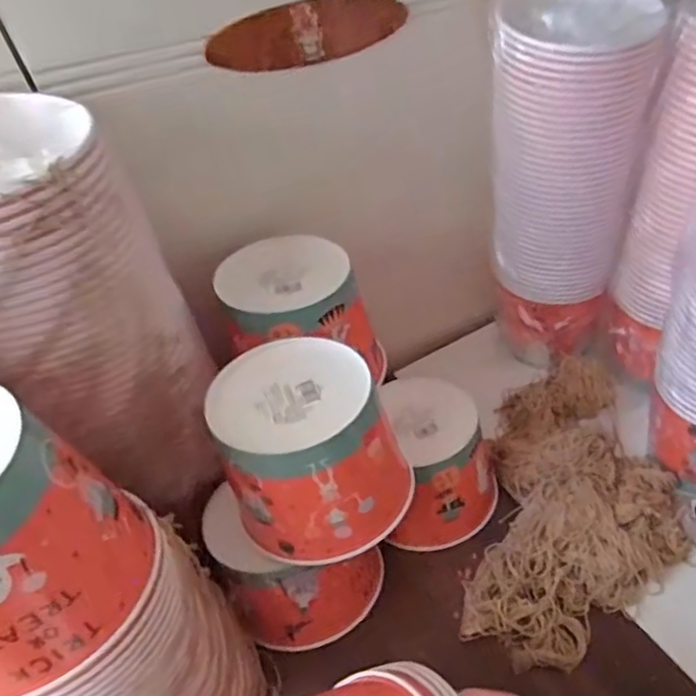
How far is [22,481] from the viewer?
0.366 meters

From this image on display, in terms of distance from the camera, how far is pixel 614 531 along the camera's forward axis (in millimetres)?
581

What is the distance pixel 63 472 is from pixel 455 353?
0.638 m

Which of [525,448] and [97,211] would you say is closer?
[97,211]

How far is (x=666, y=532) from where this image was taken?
1.949 feet

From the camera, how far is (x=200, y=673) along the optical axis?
1.642 ft

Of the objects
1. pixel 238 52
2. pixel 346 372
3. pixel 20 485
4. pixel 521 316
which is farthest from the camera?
pixel 521 316

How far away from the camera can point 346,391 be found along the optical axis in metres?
0.504

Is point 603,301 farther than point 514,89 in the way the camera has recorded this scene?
Yes

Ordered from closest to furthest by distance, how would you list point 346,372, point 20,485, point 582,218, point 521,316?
point 20,485 → point 346,372 → point 582,218 → point 521,316

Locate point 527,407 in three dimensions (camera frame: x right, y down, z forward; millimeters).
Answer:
(227, 75, 738)

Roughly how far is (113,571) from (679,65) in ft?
2.035

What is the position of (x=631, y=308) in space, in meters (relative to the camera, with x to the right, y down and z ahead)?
(0.349, -0.050, 0.710)

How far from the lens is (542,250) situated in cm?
72.0

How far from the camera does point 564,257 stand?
715mm

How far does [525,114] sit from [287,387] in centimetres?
36.8

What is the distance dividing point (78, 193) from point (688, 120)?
1.705 ft

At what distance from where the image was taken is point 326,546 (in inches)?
20.81

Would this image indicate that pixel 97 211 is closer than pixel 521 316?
Yes

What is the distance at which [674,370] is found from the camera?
582mm

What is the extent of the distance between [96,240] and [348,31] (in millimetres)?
312

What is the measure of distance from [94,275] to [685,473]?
2.028 ft

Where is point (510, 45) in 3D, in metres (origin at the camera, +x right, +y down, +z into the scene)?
(0.157, -0.278, 0.593)
